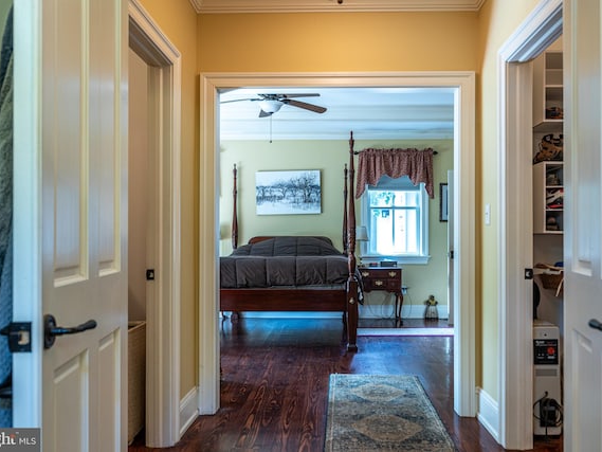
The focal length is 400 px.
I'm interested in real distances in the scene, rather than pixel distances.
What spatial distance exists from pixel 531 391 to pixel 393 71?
2015 mm

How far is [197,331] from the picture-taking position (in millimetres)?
2573

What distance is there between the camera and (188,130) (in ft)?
8.11

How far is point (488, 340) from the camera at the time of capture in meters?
2.39

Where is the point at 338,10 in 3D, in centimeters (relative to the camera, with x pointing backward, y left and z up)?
(-258, -24, 138)

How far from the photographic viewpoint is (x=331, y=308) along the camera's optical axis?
4.14m

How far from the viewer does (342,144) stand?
574 centimetres

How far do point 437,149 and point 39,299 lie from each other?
542cm

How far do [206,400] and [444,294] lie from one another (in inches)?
156

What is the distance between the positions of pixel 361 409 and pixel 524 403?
96 cm

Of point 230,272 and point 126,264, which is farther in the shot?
point 230,272

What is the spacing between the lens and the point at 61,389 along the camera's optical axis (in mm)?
978

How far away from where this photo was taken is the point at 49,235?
926mm

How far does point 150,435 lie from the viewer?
84.4 inches

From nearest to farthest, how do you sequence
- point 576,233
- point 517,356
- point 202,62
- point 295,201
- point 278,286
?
point 576,233 → point 517,356 → point 202,62 → point 278,286 → point 295,201

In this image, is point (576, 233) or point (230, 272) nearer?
point (576, 233)

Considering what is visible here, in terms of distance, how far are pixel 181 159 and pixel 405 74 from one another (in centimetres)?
148

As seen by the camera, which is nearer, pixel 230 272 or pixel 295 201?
pixel 230 272

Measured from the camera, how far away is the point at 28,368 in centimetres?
87

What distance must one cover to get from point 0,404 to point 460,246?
234 centimetres

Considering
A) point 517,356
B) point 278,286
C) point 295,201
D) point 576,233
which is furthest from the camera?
point 295,201

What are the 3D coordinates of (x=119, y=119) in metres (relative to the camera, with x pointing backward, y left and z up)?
(-1.30, 0.58, 0.34)

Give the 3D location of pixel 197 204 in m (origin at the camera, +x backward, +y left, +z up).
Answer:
(-2.58, 0.66, 0.13)
